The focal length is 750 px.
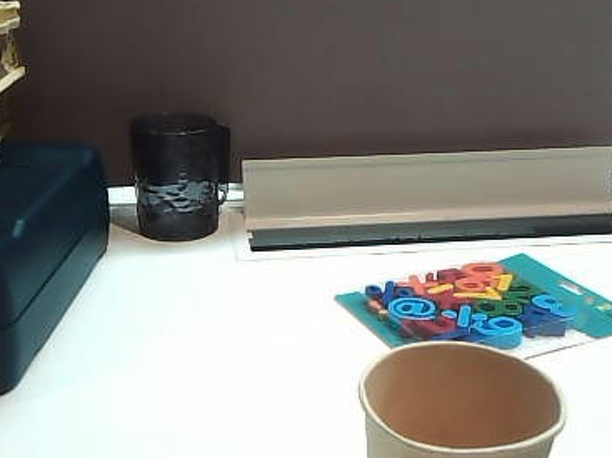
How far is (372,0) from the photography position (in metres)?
0.69

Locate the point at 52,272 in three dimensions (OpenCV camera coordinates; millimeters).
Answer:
(-167, 29, 494)

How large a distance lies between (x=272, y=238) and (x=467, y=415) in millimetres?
370

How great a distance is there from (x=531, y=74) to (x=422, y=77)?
108 millimetres

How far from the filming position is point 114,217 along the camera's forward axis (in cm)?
71.5

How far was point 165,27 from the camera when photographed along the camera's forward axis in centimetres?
67.5

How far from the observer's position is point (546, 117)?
2.514 feet

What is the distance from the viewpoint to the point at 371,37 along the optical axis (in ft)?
2.32

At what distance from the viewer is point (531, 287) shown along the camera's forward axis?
1.825ft

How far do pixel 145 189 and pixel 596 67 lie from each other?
0.45 meters

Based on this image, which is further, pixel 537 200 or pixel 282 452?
pixel 537 200

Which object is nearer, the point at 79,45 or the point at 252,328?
the point at 252,328

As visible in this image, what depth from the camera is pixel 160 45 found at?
26.82 inches

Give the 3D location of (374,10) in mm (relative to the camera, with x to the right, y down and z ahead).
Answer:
(62, -199, 699)

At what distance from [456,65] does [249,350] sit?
38.2 centimetres

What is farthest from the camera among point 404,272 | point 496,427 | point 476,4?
point 476,4

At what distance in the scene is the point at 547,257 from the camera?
0.64 m

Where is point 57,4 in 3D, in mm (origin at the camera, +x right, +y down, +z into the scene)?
(-215, -194, 655)

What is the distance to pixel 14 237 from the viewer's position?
443 millimetres

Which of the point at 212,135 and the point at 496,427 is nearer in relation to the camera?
the point at 496,427

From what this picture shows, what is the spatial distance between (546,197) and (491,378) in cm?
47.9

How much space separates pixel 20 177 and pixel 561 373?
0.39 metres

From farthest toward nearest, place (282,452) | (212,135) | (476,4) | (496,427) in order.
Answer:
(476,4)
(212,135)
(282,452)
(496,427)
